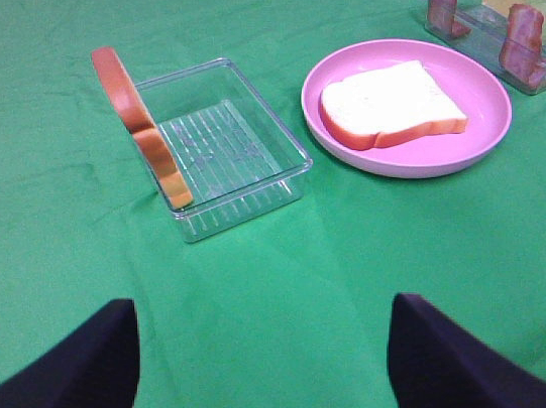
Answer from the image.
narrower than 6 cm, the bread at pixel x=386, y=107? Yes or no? No
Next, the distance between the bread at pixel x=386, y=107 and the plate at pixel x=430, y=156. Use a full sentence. The real-world distance between the bread at pixel x=386, y=107 and the plate at pixel x=430, y=156 is approximately 6.9 cm.
